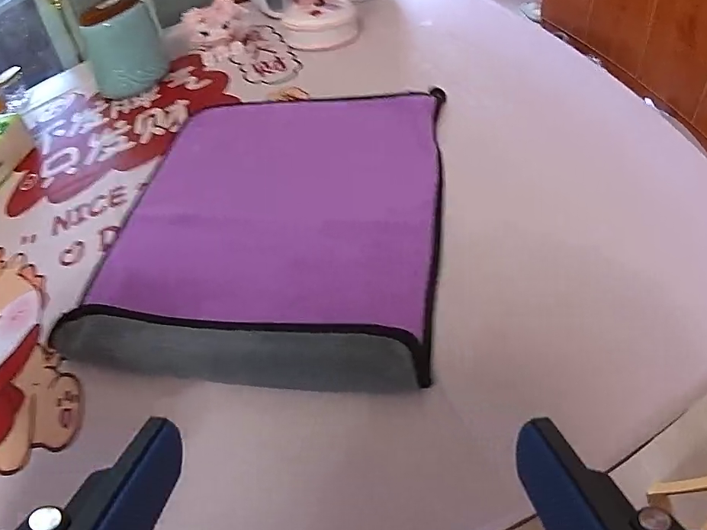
To make the teal canister @ <120, 31> bump the grey underside @ <264, 358> by a sideways shove, should the shove go rightward or leftward, as the camera sees it? -> rightward
Tap the teal canister @ <120, 31> on its right side, camera view. Does the teal canister @ <120, 31> end up closer or farther, relative to the grey underside @ <264, 358>? -> farther
Is it false that the teal canister @ <120, 31> is smaller than the purple towel @ <277, 252> in real life? -> no
If the arm's fingers were set just wide enough for the teal canister @ <120, 31>, would they be too narrow for the purple towel @ <277, 252>? -> yes
